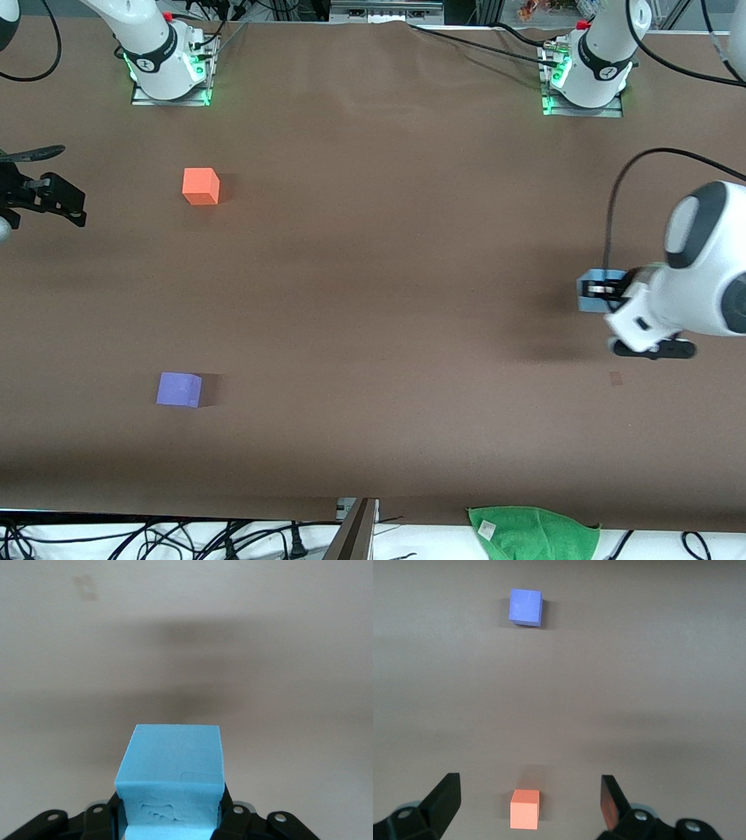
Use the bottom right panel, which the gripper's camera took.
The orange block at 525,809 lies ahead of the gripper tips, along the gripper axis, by 344 mm.
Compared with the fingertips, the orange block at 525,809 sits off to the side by 39 mm left.
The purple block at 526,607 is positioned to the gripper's left.
